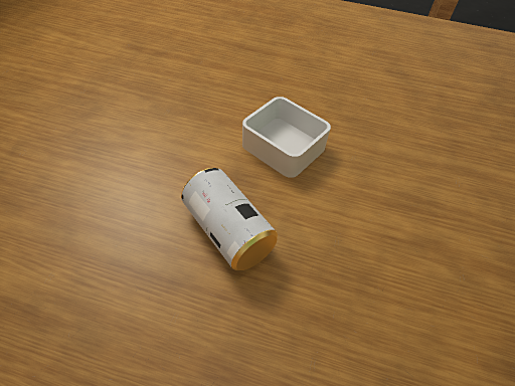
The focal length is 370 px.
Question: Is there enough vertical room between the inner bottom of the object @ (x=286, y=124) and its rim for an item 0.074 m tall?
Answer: no

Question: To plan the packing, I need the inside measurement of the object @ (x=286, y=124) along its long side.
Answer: 0.097 m

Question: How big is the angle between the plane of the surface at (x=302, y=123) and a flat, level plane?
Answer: 90°

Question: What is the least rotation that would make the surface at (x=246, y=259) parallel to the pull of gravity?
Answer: 0°

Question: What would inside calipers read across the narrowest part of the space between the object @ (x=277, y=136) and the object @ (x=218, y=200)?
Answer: 0.081 m

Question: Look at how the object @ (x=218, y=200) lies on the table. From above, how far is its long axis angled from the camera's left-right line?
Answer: 54°

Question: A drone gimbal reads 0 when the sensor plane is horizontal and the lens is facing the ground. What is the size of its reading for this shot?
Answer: 38°

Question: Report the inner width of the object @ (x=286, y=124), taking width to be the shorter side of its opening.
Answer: 0.086 m

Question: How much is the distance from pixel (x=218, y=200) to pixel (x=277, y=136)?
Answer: 0.203 m

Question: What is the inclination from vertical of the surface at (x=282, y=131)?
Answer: 90°

